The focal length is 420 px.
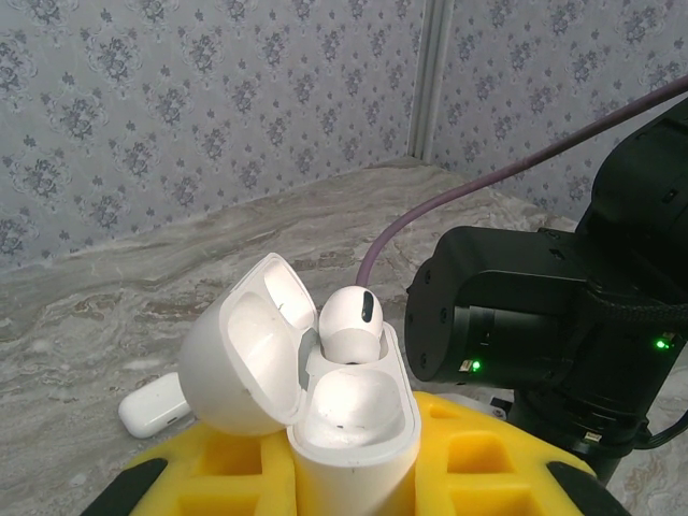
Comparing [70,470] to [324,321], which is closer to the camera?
[324,321]

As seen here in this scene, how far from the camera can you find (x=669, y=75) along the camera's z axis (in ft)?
2.009

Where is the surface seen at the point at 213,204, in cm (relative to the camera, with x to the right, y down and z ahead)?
(-22.6, -9.0, 70.2)

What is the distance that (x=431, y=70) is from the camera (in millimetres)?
884

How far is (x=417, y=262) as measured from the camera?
0.583m

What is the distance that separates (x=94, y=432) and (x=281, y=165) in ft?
1.726

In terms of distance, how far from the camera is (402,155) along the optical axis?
3.243 feet

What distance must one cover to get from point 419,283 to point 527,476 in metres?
0.149

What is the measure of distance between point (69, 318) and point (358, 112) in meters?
0.610

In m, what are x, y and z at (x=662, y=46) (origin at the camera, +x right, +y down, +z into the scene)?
(0.456, -0.308, 0.607)

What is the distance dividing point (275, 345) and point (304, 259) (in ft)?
1.668

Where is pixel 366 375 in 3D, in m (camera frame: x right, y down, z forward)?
(0.003, 0.022, 0.080)

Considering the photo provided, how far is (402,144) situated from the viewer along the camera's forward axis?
96.5cm

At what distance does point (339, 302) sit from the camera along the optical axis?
0.096 m

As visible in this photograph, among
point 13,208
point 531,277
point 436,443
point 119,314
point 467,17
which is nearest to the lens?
point 436,443

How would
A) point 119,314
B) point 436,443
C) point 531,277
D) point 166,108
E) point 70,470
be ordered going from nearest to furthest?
1. point 436,443
2. point 531,277
3. point 70,470
4. point 119,314
5. point 166,108

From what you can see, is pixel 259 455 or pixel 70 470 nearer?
pixel 259 455

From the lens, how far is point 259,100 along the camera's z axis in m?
0.679

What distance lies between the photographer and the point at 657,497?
324 millimetres

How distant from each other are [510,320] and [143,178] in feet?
1.915

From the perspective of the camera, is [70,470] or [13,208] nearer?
[70,470]

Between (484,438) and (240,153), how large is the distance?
689 mm

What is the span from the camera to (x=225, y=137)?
0.666 metres
